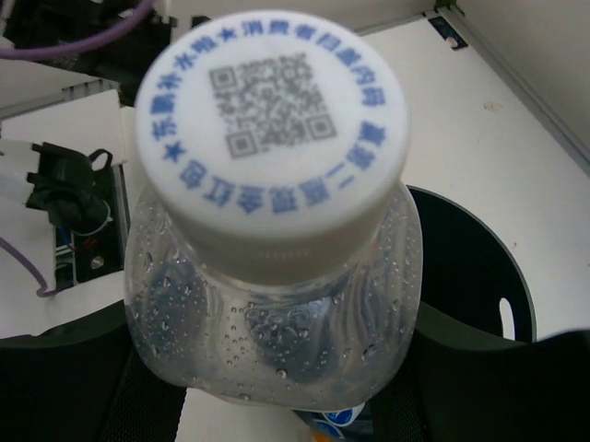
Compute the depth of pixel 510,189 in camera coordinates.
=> 55 cm
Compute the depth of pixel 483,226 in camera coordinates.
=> 27 cm
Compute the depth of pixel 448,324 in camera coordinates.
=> 8 cm
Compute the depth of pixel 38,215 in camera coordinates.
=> 59 cm
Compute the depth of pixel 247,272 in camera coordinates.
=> 7 cm
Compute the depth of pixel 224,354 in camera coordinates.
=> 8 cm
